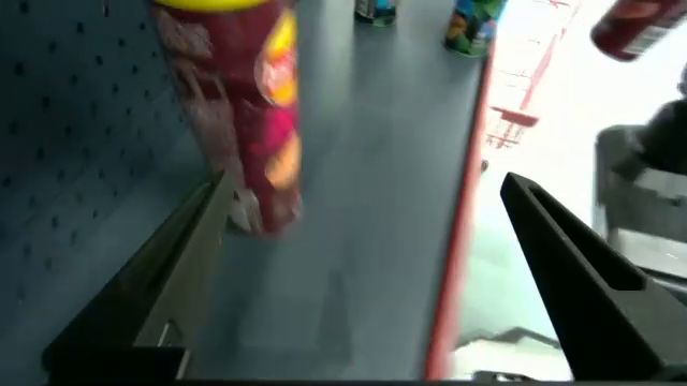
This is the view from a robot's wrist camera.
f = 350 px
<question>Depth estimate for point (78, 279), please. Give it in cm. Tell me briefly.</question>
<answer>Close to 27.0 cm.</answer>
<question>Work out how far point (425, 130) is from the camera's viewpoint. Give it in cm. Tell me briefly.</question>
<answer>37.9 cm or so.</answer>
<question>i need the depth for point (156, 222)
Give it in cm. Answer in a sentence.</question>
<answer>It's 30.1 cm away.</answer>
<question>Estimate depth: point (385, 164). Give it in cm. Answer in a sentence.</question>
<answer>Point (385, 164) sits about 34.9 cm away.</answer>
